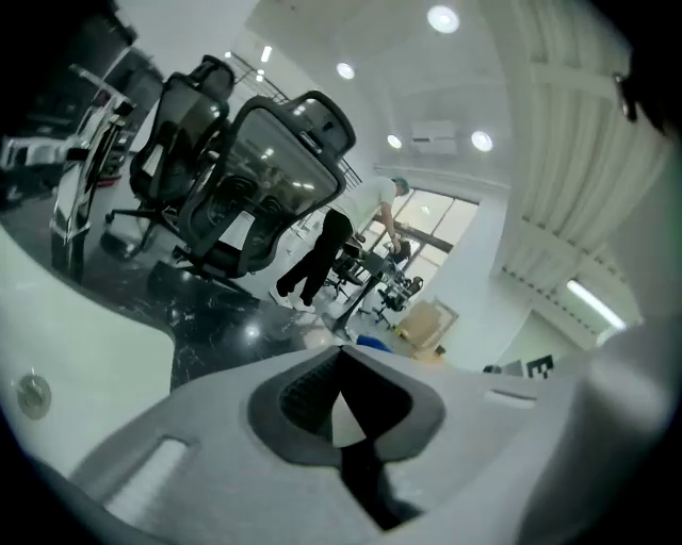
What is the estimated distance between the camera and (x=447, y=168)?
3.798 metres

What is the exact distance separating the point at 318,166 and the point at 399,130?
5717 millimetres

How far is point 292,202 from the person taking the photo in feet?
2.170

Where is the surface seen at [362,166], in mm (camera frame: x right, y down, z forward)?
(826, -3871, 5384)

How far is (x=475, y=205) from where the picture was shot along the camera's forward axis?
3.702 m

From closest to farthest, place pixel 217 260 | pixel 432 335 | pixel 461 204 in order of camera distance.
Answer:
pixel 217 260 < pixel 432 335 < pixel 461 204

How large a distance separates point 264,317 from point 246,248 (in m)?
0.503

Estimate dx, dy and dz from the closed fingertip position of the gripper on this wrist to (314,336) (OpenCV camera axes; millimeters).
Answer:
(-60, 81, 195)

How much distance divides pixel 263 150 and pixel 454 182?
17.726ft

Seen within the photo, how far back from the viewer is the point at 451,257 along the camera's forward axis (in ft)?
11.481

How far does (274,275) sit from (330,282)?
43.98 inches

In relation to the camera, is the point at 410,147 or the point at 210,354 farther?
the point at 410,147

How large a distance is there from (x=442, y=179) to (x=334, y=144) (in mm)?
5268

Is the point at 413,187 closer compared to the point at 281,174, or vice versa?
the point at 281,174

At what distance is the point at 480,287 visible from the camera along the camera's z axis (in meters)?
2.889

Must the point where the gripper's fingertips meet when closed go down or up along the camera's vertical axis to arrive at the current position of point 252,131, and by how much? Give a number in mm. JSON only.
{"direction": "up", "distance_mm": 520}

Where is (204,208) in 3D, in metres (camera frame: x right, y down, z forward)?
(-0.560, -0.254, 0.519)

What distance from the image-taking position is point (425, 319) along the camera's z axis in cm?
328.4

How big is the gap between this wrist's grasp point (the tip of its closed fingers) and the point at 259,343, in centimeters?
15.8

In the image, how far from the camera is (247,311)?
23.5 cm

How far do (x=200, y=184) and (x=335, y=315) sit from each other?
1.866 meters

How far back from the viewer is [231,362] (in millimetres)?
146

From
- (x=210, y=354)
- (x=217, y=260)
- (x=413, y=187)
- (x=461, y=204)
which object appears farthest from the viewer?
(x=413, y=187)

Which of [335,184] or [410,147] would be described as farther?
[410,147]

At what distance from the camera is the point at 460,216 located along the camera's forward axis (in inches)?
153.15

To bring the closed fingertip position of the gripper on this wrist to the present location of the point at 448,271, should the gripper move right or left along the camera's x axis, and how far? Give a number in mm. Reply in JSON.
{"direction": "right", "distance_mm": 2556}

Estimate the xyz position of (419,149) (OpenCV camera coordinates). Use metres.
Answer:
(2.601, -3.996, 4.283)
